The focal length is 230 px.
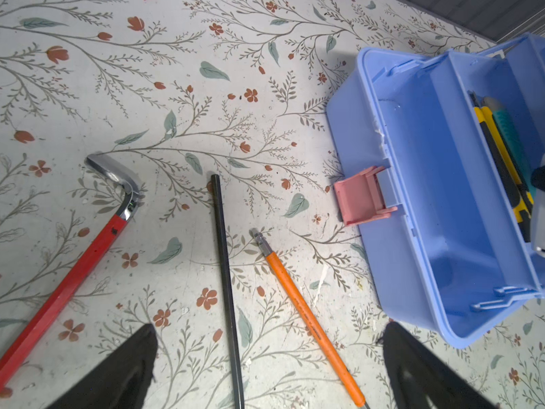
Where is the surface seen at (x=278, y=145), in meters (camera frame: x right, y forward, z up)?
(0.006, 0.255, 0.061)

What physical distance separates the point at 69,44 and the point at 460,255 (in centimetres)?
47.5

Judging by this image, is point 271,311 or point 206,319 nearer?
point 206,319

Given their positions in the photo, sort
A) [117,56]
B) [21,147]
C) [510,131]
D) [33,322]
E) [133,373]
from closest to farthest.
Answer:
[133,373] → [33,322] → [21,147] → [117,56] → [510,131]

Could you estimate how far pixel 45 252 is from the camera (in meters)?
0.164

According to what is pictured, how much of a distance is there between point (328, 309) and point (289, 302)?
44 millimetres

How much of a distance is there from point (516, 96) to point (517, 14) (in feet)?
1.452

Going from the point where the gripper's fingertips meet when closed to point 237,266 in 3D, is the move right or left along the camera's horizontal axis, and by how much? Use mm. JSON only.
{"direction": "left", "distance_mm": 31}

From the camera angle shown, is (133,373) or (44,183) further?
(44,183)

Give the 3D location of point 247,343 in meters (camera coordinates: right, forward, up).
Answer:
(-0.022, 0.199, -0.112)

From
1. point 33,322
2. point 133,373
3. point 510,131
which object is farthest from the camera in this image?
point 510,131

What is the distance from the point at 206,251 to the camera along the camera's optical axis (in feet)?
0.668

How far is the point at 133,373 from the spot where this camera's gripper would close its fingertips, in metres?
0.049

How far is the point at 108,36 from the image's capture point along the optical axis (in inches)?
8.39

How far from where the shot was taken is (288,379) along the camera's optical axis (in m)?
0.204

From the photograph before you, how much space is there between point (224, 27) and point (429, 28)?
1.313 feet

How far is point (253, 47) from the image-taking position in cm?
27.2

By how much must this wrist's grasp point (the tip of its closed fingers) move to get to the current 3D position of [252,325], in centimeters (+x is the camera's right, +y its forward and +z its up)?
(-1.6, 10.9, -4.9)

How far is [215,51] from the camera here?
0.826 feet

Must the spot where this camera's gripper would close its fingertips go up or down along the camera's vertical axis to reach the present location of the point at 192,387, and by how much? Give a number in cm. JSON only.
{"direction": "down", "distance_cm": 8.2}

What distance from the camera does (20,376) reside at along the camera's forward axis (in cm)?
14.6

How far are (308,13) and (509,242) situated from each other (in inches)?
13.49

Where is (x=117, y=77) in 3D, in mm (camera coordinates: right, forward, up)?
(-142, 208, 108)

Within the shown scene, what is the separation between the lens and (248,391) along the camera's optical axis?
0.627ft

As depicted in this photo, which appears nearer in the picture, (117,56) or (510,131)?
(117,56)

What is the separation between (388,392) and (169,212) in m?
0.275

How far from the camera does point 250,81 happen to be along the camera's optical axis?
259mm
